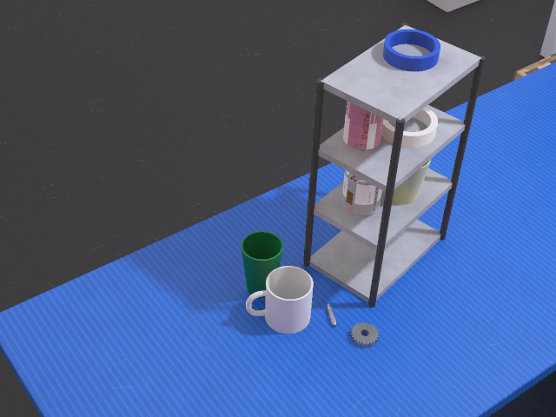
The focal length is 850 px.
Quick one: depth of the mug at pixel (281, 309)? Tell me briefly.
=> About 1.46 metres from the camera.
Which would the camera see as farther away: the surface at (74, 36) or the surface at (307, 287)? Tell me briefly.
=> Probably the surface at (74, 36).
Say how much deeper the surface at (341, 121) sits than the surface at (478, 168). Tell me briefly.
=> It's 1.28 metres farther away.
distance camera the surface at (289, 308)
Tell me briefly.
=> Roughly 1.45 metres.
